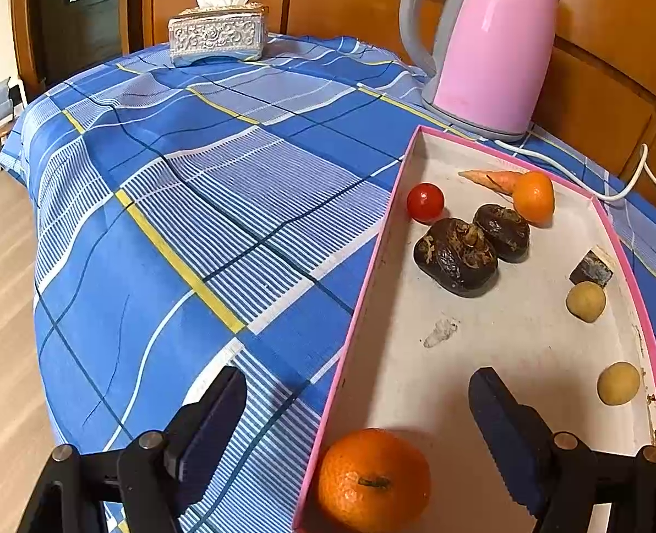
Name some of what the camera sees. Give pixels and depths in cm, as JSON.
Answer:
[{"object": "pink kettle", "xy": [492, 36], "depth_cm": 26.3}, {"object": "red tomato", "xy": [426, 201], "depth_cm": 21.0}, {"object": "carrot", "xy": [492, 179], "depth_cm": 25.8}, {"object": "large orange", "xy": [373, 480], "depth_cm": 8.3}, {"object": "pink-rimmed tray", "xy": [628, 274], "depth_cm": 17.6}, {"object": "silver tissue box", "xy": [219, 33], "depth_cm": 45.0}]

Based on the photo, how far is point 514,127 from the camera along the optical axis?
333mm

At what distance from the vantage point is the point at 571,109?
0.39 m

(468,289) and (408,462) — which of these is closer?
(408,462)

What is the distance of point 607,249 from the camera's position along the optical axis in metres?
0.21

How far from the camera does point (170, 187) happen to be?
22.7 cm

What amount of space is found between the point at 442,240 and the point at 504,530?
15.2 cm

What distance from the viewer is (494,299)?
182 mm

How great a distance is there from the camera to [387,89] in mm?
413

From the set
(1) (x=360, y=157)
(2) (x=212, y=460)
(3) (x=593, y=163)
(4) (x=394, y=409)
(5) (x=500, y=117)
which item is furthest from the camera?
(3) (x=593, y=163)

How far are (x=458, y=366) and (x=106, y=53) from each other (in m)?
2.55

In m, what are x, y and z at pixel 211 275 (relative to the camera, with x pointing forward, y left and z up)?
(0.177, 0.064, -0.005)

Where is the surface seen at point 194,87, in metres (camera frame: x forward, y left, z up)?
(0.385, 0.184, 0.240)

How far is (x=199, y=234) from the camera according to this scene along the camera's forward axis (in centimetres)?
19.8

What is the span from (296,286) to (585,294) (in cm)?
17.8

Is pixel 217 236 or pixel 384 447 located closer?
pixel 384 447

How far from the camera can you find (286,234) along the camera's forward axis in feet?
0.66

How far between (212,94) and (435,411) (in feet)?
1.36
